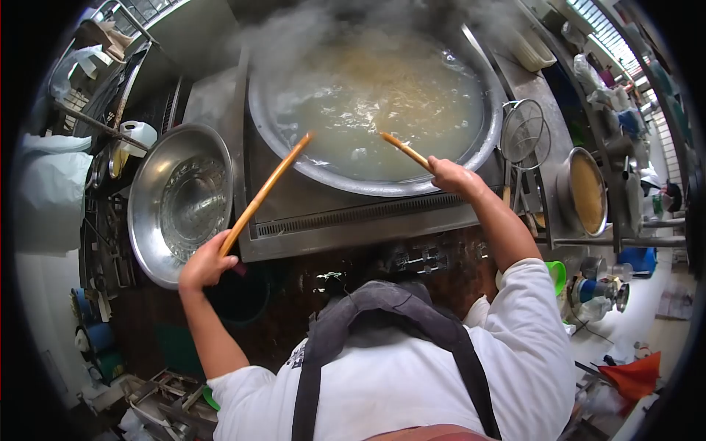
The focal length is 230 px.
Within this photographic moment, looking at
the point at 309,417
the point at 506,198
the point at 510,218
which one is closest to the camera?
the point at 309,417

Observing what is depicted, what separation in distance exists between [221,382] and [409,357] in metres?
0.320

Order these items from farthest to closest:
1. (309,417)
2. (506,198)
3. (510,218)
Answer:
(506,198) > (510,218) > (309,417)

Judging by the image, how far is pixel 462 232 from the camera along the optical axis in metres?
1.518

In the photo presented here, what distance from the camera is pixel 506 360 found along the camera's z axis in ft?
0.564

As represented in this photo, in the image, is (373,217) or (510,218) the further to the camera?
(373,217)

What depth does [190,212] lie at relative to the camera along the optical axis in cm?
77.9

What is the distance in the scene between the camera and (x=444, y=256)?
150.5 cm

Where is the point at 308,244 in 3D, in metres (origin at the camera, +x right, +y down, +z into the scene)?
(-0.161, 0.069, 0.716)

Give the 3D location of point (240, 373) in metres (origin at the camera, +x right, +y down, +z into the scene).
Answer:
(-0.197, 0.251, 0.278)

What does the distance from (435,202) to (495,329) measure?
0.522 m

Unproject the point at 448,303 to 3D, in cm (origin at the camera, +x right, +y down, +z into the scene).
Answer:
(67.0, 59.7, 151.7)

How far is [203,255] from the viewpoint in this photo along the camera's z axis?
0.345m

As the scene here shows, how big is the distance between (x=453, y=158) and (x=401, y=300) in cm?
50.8

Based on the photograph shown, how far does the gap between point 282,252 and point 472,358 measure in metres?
0.640

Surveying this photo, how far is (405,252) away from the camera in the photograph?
1481 millimetres

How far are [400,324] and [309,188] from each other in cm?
65.4

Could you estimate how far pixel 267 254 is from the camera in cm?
70.0

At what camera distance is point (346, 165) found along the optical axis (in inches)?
25.51

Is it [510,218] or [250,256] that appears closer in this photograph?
[510,218]

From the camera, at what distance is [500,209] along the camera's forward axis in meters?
0.374

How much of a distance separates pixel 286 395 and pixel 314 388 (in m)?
0.035

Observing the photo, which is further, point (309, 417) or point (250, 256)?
point (250, 256)
